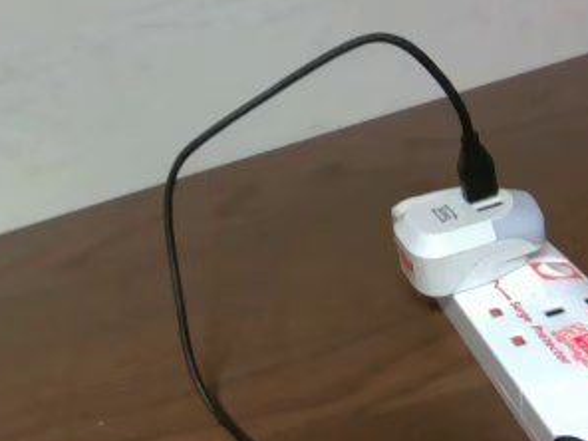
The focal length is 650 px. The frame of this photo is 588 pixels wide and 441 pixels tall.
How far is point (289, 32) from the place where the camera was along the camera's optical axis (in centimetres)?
57.0

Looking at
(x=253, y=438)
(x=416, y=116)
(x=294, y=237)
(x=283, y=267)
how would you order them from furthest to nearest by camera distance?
(x=416, y=116)
(x=294, y=237)
(x=283, y=267)
(x=253, y=438)

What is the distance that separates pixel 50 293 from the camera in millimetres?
479

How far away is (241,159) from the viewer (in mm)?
609

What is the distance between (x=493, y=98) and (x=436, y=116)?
53 millimetres

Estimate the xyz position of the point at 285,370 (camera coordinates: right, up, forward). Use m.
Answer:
(-0.005, -0.082, 0.348)

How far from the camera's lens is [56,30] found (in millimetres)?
527

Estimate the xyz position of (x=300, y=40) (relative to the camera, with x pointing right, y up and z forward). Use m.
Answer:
(0.003, 0.154, 0.576)

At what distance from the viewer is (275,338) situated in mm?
373

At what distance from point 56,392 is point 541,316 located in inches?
10.66

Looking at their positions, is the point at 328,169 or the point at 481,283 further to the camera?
the point at 328,169

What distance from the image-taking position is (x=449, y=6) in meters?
0.59

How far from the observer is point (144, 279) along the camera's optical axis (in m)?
0.46

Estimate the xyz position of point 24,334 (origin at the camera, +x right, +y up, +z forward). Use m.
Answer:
(-0.193, -0.082, 0.436)

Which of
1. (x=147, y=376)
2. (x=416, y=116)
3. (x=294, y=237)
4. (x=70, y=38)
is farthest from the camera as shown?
(x=416, y=116)

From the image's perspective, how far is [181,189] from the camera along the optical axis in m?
0.58

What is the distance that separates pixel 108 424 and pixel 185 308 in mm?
101

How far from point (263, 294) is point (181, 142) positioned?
0.766 ft

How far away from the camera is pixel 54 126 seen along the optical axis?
0.56 metres

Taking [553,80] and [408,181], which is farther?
[553,80]

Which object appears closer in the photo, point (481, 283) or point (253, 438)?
point (253, 438)

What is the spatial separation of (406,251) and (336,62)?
0.30 m

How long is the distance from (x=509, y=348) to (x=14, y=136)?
0.45 metres
